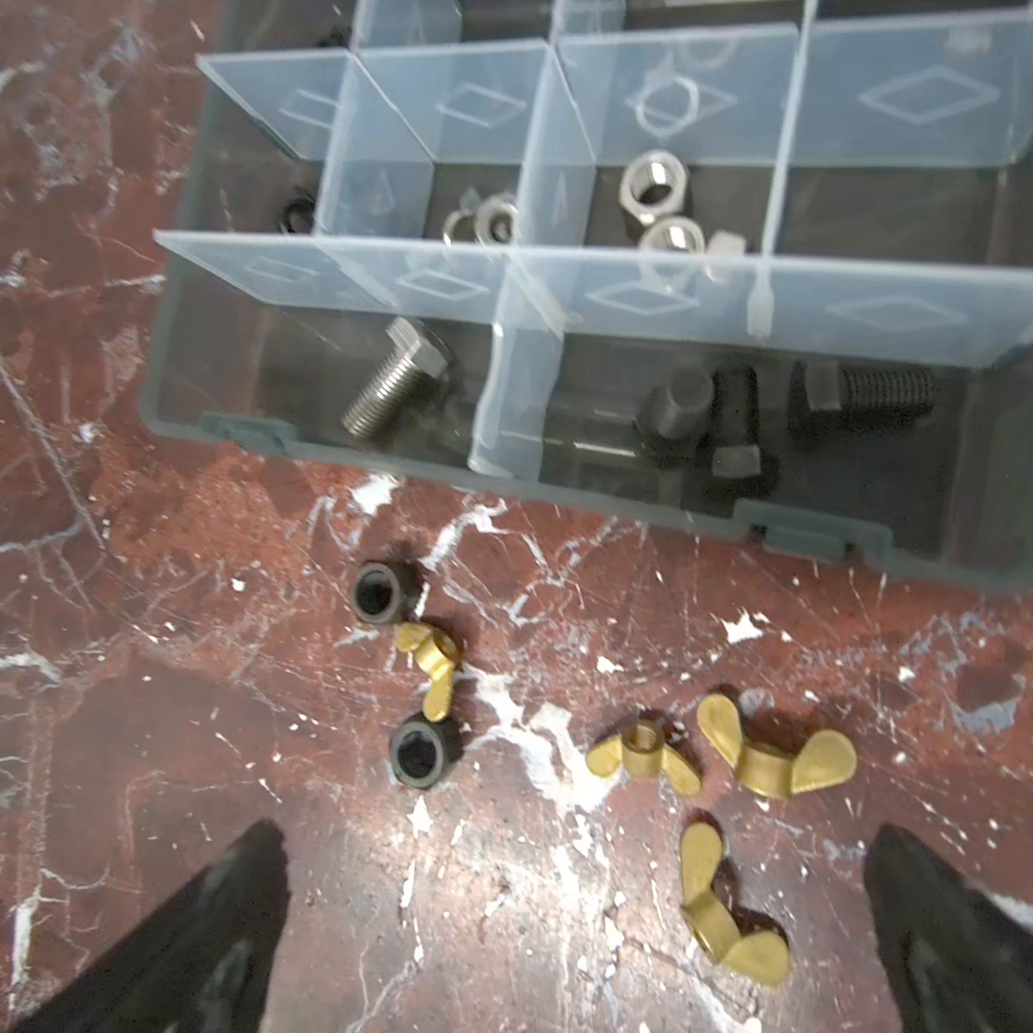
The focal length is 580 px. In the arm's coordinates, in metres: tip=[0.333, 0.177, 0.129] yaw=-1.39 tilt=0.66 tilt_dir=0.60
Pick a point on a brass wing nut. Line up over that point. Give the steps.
Brass wing nut: at (771, 772)
Going straight down, the gripper lands at: (664, 715)
Gap right in the picture ≈ 0.035 m
Gap up in the picture ≈ -0.012 m
Picture right, in the arm's axes = (cos(yaw), sin(yaw)) = (cos(-1.39), sin(-1.39)) = (0.180, -0.984)
Picture up, in the arm's axes = (-sin(yaw), cos(yaw)) = (0.984, 0.180)
Move = gap right * picture right + gap up * picture up = 0.035 * (0.180, -0.984) + (-0.012) * (0.984, 0.180) = (-0.006, -0.037) m
New position = tip + move = (0.333, 0.177) + (-0.006, -0.037) = (0.327, 0.140) m
Length of the move = sqrt((-0.006)^2 + (-0.037)^2) = 0.037 m
Lined up to begin with (within 0.02 m)? 0.037 >= 0.02, so no
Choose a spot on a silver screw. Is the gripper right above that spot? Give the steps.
Silver screw: at (421, 360)
Going straight down, the gripper lands at: (664, 715)
Gap right in the picture ≈ -0.085 m
Gap up in the picture ≈ 0.123 m
Picture right, in the arm's axes = (cos(yaw), sin(yaw)) = (cos(-1.39), sin(-1.39)) = (0.180, -0.984)
Picture up, in the arm's axes = (-sin(yaw), cos(yaw)) = (0.984, 0.180)
Move = gap right * picture right + gap up * picture up = -0.085 * (0.180, -0.984) + 0.123 * (0.984, 0.180) = (0.106, 0.106) m
New position = tip + move = (0.333, 0.177) + (0.106, 0.106) = (0.439, 0.283) m
Length of the move = sqrt(0.106^2 + 0.106^2) = 0.150 m
Lined up (within 0.02 m)? 0.150 >= 0.02, so no
